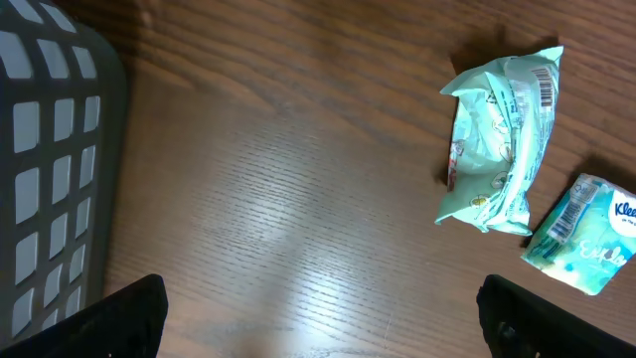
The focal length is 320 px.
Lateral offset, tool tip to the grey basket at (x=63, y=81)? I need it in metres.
Left by 0.128 metres.
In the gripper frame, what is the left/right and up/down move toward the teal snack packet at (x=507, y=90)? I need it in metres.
Right by 0.107 metres, up by 0.037 metres.
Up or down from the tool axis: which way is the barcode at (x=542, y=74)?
Up.
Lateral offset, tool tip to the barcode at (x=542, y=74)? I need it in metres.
Right by 0.133 metres.
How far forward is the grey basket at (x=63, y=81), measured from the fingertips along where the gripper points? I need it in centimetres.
9.3 centimetres.
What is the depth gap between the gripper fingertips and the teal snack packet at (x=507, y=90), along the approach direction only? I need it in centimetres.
11.5 centimetres.
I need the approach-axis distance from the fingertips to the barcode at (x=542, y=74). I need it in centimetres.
12.8 centimetres.
